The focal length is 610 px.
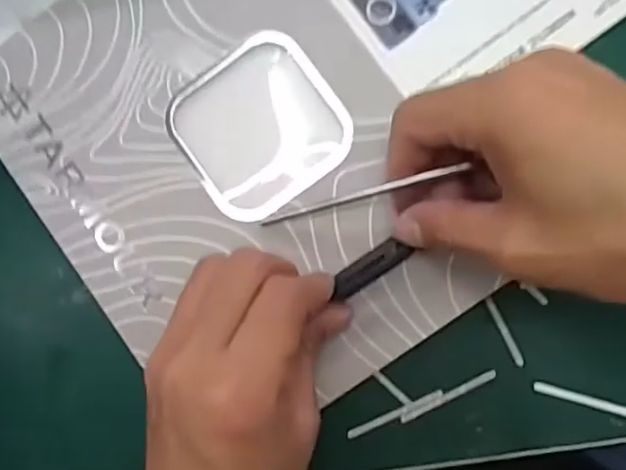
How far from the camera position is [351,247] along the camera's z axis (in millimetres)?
273

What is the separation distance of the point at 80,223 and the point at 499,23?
20.4 centimetres

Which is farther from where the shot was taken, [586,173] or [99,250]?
[99,250]

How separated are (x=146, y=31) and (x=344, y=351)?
169 millimetres

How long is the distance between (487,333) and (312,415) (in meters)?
0.087

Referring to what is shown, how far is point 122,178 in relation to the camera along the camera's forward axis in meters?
0.271

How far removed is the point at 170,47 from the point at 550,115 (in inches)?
6.46

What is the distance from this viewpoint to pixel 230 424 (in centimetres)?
19.9

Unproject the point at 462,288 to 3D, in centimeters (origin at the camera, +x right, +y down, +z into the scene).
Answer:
(6.2, 2.3, 26.6)

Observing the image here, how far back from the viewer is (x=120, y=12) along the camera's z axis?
273 mm

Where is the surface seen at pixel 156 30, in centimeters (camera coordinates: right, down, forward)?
(-7.1, -9.3, 27.4)

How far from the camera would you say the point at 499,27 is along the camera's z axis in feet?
0.902

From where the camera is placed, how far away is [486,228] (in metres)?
0.222

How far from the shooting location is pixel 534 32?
27.4 cm

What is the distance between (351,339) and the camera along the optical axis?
0.884 ft

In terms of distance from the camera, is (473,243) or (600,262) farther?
(473,243)

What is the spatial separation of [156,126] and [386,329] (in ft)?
0.445

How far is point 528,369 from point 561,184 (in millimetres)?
107

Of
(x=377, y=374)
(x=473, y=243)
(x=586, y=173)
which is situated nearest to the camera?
(x=586, y=173)

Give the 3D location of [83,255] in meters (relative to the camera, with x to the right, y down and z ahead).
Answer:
(-0.104, 0.009, 0.268)

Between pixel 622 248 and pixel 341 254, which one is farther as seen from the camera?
pixel 341 254

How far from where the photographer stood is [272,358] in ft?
0.678

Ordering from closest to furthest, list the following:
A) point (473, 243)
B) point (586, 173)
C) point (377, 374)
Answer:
point (586, 173), point (473, 243), point (377, 374)
